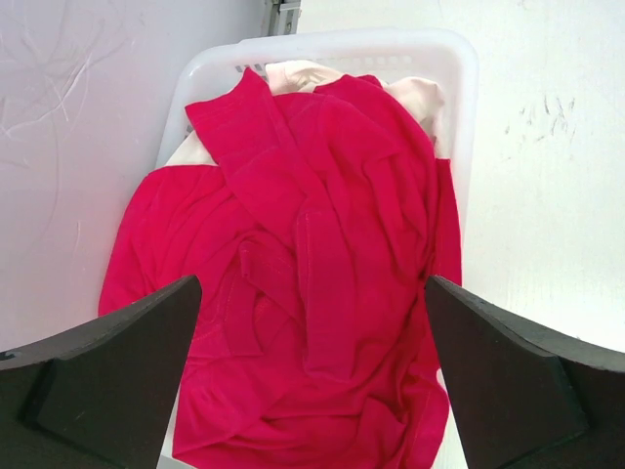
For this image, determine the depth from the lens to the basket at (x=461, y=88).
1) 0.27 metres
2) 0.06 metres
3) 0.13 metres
1) 0.27 metres
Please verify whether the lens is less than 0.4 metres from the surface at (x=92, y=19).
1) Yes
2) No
1) Yes
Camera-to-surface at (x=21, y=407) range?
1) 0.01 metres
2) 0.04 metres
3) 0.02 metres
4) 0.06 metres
4) 0.06 metres
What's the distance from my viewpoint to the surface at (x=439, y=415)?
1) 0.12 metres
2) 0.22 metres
2) 0.22 metres
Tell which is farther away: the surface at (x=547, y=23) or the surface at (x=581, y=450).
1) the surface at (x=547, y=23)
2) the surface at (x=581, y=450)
1) the surface at (x=547, y=23)
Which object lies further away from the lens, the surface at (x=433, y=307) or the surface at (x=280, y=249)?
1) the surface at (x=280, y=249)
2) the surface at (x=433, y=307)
1) the surface at (x=280, y=249)
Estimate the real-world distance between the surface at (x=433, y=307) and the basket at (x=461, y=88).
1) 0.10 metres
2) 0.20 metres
2) 0.20 metres
